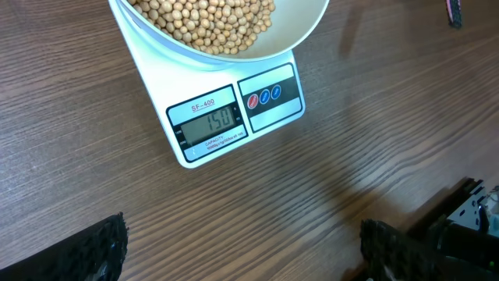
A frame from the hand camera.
- the scale @ (222, 104) horizontal side vs hand: left
- the scale @ (222, 104) depth value: 9.6 inches
